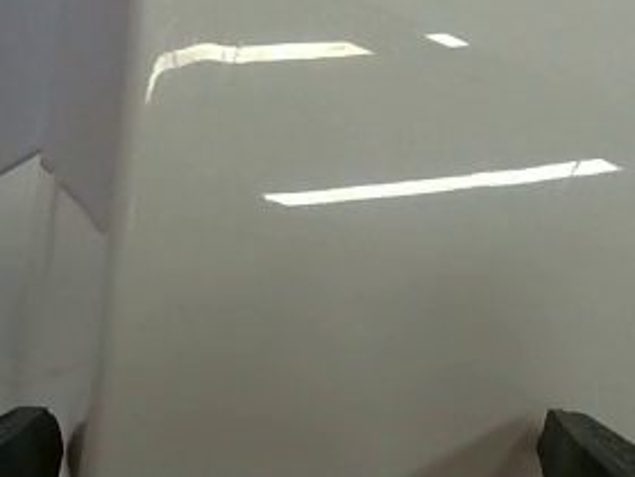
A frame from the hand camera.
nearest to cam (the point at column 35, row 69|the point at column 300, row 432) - the point at column 300, row 432
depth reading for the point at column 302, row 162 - 13 centimetres
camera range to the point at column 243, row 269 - 13 centimetres
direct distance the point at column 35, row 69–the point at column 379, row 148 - 30 centimetres
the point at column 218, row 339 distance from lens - 13 centimetres
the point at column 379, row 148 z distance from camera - 13 centimetres
